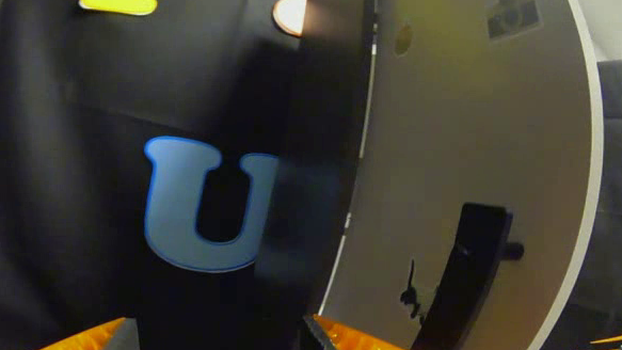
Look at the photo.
### Depth-wise, how much farther is the spot at (329, 64) than the spot at (404, 74)?
150 mm.

### How far from the camera would you say the spot at (205, 341) is?
684 mm.

### Report the point-to-point distance between the spot at (79, 307) and the spot at (477, 125).
793 mm.

### how far away is the spot at (79, 307) from the camera in this shot
566 mm.

### From the camera, how far is the spot at (477, 125)?
226 mm.

### Camera distance of the spot at (478, 60)?
225 mm.

### Guess how far the spot at (356, 251) is from the lens.
363 mm.

